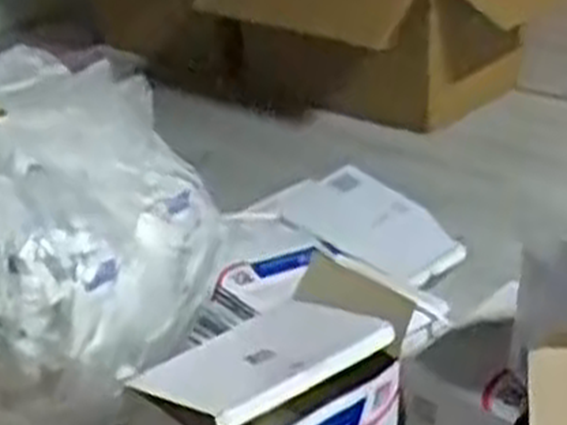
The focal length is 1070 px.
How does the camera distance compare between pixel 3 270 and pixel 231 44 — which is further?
pixel 231 44

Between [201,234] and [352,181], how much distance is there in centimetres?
41.4

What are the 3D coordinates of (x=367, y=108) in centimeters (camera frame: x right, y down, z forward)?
(17.4, -21.6, 223.0)

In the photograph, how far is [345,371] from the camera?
1.142 metres

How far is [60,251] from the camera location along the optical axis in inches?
45.44

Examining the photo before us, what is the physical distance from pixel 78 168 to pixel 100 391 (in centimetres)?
26.5

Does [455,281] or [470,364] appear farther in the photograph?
[455,281]

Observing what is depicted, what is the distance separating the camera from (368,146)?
7.353 ft

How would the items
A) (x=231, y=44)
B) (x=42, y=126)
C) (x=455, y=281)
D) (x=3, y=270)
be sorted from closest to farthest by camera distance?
1. (x=3, y=270)
2. (x=42, y=126)
3. (x=455, y=281)
4. (x=231, y=44)

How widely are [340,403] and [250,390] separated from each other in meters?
0.097

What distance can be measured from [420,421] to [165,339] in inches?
13.40

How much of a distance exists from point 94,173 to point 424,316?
1.637 ft

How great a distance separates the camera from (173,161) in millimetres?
1379

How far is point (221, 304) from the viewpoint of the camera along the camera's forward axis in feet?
4.773

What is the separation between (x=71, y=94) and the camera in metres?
1.322

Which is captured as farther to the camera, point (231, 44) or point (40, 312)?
point (231, 44)

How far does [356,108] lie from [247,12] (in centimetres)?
30.2

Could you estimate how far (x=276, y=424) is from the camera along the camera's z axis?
1.108 metres

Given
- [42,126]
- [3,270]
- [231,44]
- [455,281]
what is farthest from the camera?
[231,44]

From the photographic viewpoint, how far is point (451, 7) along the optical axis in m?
1.790

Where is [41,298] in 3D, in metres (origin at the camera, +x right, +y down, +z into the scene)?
(-0.260, 0.093, 1.149)

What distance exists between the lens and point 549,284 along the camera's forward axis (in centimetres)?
124.6

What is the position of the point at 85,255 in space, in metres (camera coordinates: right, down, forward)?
(-0.216, 0.047, 1.167)
